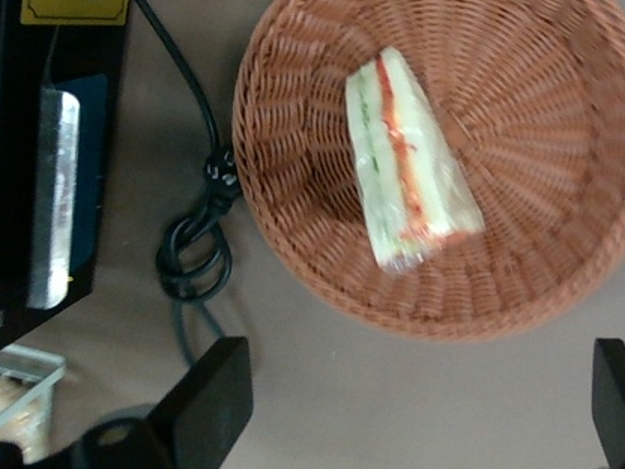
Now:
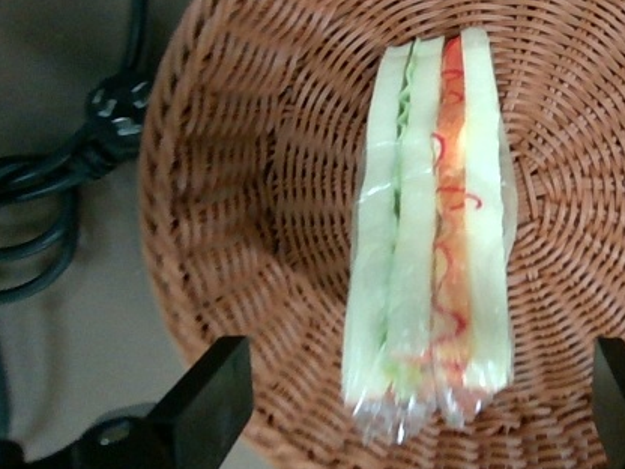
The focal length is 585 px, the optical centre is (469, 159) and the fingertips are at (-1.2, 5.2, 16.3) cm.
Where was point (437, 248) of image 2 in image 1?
[399, 178]
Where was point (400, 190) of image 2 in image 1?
[374, 156]
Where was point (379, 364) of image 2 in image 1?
[387, 241]
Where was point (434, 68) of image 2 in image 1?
[375, 81]
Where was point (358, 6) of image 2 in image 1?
[322, 59]
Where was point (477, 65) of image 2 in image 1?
[395, 71]
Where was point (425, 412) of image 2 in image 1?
[418, 256]
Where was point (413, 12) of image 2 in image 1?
[354, 49]
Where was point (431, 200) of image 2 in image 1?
[391, 155]
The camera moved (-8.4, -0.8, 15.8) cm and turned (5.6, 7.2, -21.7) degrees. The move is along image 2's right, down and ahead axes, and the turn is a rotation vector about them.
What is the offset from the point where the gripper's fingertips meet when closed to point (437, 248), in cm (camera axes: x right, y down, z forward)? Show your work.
In image 1: (399, 178)
Lens distortion: small
Without the rotation = (399, 178) rotated by (-5.6, -7.2, 21.7) degrees = (311, 193)
Shift in x = 311 - 437 = -126 px
Pixels from centre = 311 - 469 = -158 px
Depth = (focal length * move right - pixels from centre * move ahead) / shift = (585 * (-8.4) - (-158) * 15.8) / (-126) = (-4914 - (-2496.4)) / (-126) = -2417.6 / (-126) = 19.2 cm
Right of the camera = (x - centre x) * depth / focal length = (437 - 469) * 19.2 / 585 = -1.1 cm
Down from the camera = (y - centre y) * depth / focal length = (248 - 159) * 19.2 / 585 = 2.9 cm
Offset = (right, down, depth) - fingertips = (-1.1, 2.9, 19.2) - (-1.2, 5.2, 16.3) = (0.1, -2.3, 2.9) cm
Between the fingers? no
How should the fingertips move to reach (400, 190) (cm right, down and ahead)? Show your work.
In image 1: (374, 156)
Lens distortion: small
Without the rotation = (374, 156) rotated by (-5.6, -7.2, 21.7) degrees = (295, 163)
Shift in x = 295 - 400 = -105 px
Pixels from centre = 295 - 469 = -174 px
Depth = (focal length * move right - pixels from centre * move ahead) / shift = (585 * (-8.4) - (-174) * 15.8) / (-105) = (-4914 - (-2749.2)) / (-105) = -2164.8 / (-105) = 20.6 cm
Right of the camera = (x - centre x) * depth / focal length = (400 - 469) * 20.6 / 585 = -2.4 cm
Down from the camera = (y - centre y) * depth / focal length = (190 - 159) * 20.6 / 585 = 1.1 cm
Offset = (right, down, depth) - fingertips = (-2.4, 1.1, 20.6) - (-1.2, 5.2, 16.3) = (-1.2, -4.1, 4.3) cm
Between the fingers? no
